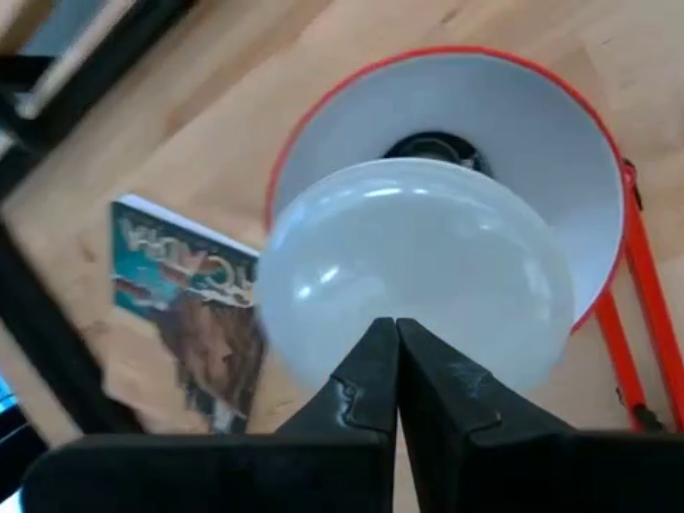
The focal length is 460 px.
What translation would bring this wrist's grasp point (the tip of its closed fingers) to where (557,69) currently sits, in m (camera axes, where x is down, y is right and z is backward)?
(-0.117, 0.099, -0.128)

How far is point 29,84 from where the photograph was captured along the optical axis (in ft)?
1.222

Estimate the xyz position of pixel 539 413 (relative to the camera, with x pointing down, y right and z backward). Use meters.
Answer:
(0.022, 0.027, -0.063)

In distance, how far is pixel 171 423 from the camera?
1.506 feet

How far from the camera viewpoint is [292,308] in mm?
137

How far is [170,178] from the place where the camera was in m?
0.360

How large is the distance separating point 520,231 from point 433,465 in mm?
67

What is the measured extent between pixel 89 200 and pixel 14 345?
236mm

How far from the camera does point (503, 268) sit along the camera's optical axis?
0.120 meters

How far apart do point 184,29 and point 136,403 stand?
1.146ft

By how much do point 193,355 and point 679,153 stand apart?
0.380m

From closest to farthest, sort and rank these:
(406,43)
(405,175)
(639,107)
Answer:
(405,175), (639,107), (406,43)

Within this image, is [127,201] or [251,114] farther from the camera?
[127,201]

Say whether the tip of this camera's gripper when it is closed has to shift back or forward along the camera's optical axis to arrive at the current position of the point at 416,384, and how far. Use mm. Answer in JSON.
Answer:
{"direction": "back", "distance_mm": 27}

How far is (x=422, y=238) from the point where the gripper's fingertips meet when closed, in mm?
28

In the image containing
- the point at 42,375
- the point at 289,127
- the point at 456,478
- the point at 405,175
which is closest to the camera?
the point at 456,478

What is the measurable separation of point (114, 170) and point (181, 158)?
71mm

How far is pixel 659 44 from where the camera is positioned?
0.217 metres

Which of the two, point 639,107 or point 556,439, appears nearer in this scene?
point 556,439

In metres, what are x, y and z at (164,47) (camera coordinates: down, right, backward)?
(-0.144, -0.123, -0.322)

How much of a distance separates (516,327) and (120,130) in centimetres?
34.5

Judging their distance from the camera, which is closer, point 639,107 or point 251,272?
point 639,107

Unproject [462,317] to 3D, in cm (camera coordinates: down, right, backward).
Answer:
(1.6, 3.3, -12.4)

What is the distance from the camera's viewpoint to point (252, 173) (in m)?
0.330

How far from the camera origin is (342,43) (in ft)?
0.901

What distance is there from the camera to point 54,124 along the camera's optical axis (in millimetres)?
369

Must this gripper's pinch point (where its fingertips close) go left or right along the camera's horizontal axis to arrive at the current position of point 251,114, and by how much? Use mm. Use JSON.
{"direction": "left", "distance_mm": 74}
